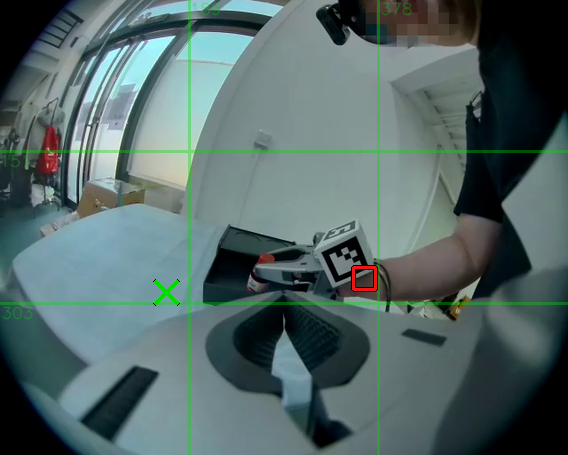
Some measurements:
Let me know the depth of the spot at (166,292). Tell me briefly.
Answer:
19.4 cm from the camera.
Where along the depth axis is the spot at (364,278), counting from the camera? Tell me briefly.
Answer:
It's roughly 19.6 cm from the lens.
